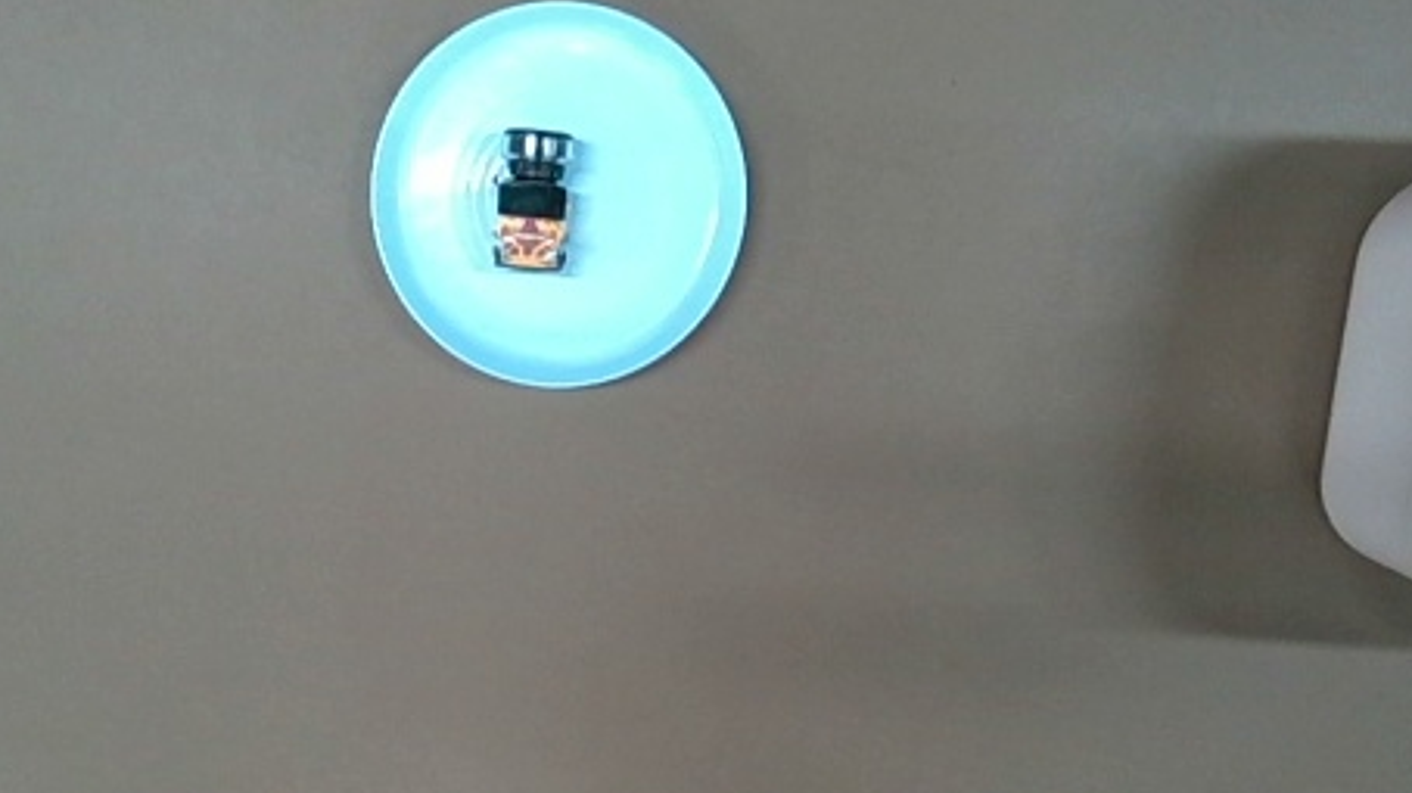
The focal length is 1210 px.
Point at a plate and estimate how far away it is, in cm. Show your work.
Pixel: (660, 216)
Opposite edges: (559, 1), (559, 387)
Span in the image = 387 - 1 = 386 px
Actual span: about 18.6 cm
Depth = focal length * actual span / span in the image = 1210 * 18.6 / 386 = 58.3 cm
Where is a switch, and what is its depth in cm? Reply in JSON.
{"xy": [533, 216], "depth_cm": 58.0}
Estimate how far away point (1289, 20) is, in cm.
58.6
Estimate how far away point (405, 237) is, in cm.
60.5
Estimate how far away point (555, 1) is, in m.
0.579
